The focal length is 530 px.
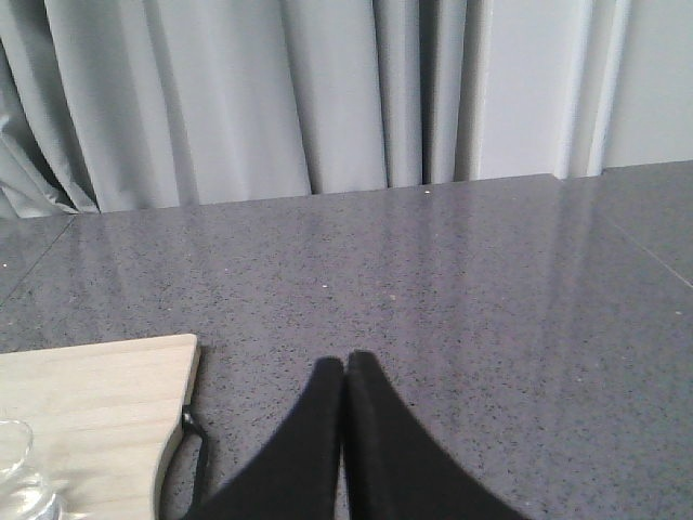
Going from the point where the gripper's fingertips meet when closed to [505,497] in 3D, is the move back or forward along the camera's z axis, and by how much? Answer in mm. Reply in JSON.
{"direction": "forward", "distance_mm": 204}

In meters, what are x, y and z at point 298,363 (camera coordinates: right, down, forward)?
(-0.043, 0.095, 0.437)

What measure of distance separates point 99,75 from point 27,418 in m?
0.44

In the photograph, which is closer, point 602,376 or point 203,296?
point 602,376

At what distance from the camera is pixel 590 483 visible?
327mm

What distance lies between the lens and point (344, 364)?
409 mm

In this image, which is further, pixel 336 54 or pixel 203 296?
pixel 336 54

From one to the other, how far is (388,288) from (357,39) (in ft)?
1.08

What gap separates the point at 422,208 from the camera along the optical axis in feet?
2.27

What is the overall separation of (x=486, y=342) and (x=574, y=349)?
0.07 m

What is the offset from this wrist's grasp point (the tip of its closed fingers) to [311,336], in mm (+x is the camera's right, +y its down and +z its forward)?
(-36, 46, 351)

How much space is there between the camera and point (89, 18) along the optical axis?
0.63 meters

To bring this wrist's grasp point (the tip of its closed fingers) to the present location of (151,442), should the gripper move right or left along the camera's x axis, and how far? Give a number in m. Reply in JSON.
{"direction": "left", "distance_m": 0.131}

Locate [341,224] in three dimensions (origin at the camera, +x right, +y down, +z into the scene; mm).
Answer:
(-12, -30, 662)

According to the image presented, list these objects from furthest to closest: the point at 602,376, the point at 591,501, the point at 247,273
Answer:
the point at 247,273 → the point at 602,376 → the point at 591,501

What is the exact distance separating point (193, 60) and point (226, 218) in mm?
205

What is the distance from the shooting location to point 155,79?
2.254ft

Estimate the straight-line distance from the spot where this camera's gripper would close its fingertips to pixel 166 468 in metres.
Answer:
0.28

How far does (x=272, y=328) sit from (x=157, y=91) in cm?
39.3

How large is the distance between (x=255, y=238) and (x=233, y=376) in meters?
0.24

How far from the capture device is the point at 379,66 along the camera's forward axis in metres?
0.69

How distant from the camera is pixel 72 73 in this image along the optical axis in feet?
2.09

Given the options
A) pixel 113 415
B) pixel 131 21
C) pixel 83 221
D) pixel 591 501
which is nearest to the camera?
pixel 591 501

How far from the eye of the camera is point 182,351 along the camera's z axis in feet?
1.41

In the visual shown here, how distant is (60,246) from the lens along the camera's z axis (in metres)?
0.65

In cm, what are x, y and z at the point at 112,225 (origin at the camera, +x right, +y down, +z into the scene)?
(-31.0, -2.9, 69.2)
